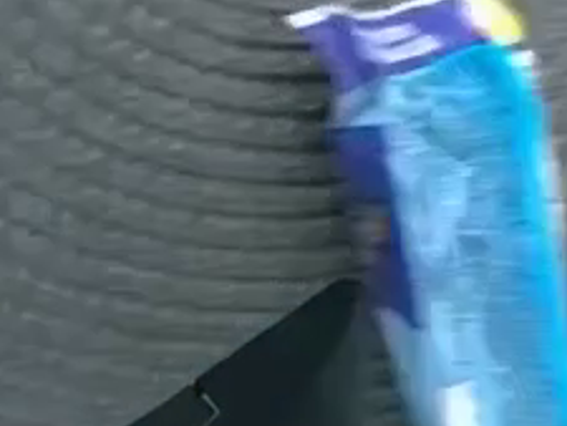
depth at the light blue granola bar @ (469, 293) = 11.8cm
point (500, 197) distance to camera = 11.6cm
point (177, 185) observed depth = 13.3cm
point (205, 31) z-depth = 12.7cm
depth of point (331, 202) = 13.6cm
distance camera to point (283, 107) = 13.1cm
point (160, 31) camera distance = 12.6cm
